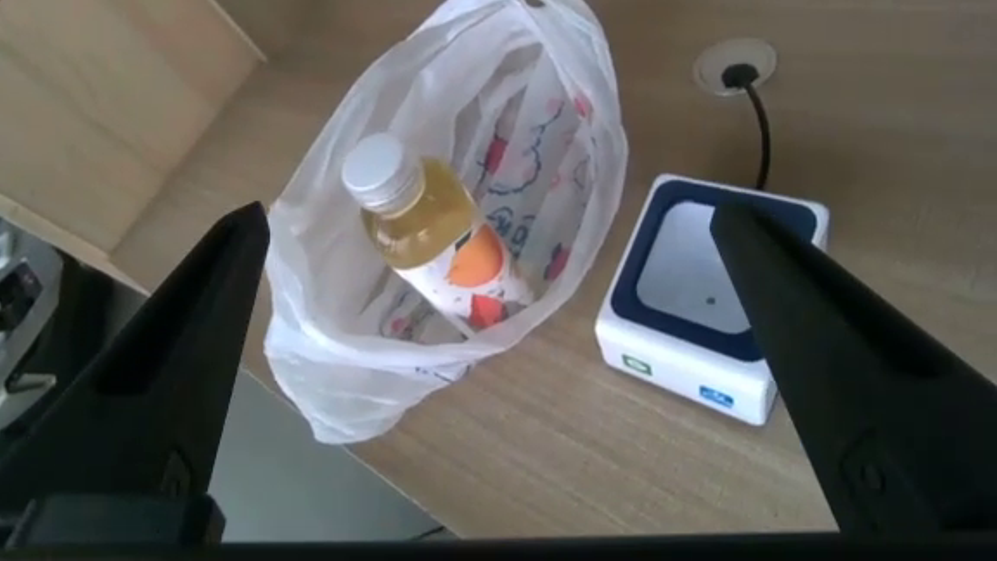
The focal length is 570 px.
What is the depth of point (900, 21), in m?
0.399
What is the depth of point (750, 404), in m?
0.293
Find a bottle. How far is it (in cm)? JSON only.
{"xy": [416, 213], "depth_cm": 29.3}
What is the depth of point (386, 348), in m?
0.347
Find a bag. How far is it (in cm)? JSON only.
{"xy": [322, 369], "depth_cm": 38.6}
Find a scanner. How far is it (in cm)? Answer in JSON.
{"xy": [703, 312], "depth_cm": 29.9}
